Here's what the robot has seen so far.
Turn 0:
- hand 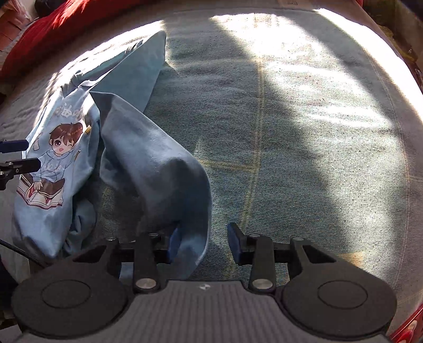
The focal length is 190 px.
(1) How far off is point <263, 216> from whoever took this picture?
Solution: About 172 mm.
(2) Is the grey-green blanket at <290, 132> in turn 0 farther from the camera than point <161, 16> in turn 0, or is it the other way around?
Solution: Point <161, 16> in turn 0 sits farther back.
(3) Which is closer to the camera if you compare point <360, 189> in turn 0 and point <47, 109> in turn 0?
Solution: I'd say point <360, 189> in turn 0.
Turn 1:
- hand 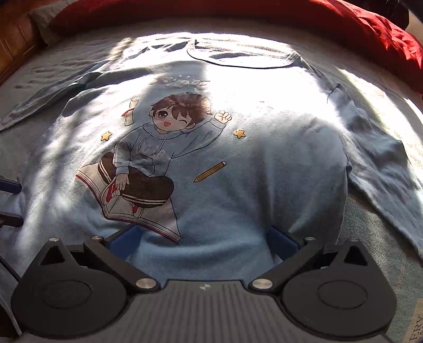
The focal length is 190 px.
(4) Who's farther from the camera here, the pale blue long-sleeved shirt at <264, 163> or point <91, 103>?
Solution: I think point <91, 103>.
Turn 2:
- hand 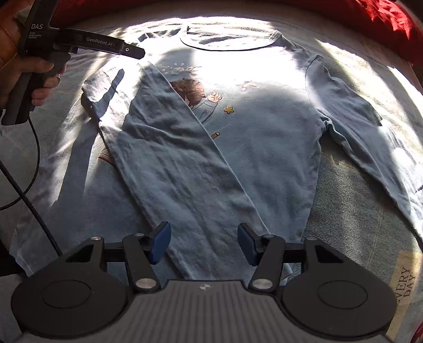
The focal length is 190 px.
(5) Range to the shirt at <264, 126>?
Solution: That's 206 mm.
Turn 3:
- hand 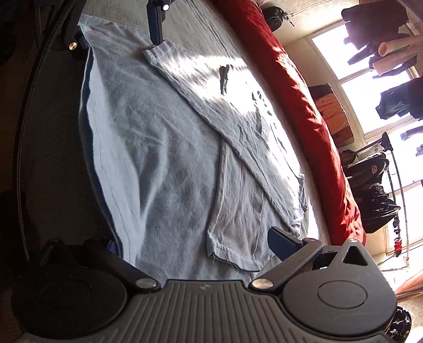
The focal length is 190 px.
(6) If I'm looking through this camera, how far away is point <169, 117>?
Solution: Close to 197 mm.
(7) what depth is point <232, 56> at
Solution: Maybe 516 mm.
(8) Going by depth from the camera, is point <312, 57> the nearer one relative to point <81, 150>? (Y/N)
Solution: N.
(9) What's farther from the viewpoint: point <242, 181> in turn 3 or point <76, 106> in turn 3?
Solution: It would be point <242, 181> in turn 3.
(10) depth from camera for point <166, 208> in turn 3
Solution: It's about 165 mm away.
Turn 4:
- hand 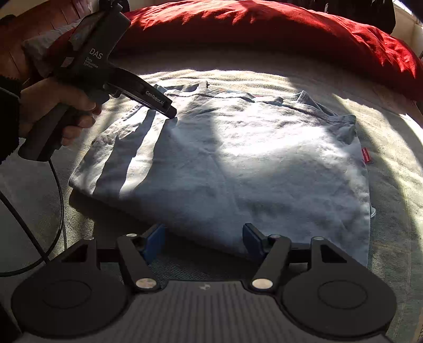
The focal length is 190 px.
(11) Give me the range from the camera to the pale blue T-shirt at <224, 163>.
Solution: Close to 219 mm.
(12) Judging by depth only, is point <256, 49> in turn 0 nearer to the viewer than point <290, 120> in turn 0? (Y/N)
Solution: N.
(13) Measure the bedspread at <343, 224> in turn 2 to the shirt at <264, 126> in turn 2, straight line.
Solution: Roughly 139 mm.
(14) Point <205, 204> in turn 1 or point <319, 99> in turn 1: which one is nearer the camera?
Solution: Should be point <205, 204> in turn 1.
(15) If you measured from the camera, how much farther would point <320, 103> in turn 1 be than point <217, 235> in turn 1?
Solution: The gap is 67 mm.
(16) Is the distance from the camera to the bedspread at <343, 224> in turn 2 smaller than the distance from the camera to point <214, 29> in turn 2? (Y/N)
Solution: Y.
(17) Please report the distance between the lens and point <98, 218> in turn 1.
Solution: 146 mm, roughly.
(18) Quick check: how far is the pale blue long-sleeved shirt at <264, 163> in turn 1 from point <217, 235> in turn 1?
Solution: 71 mm
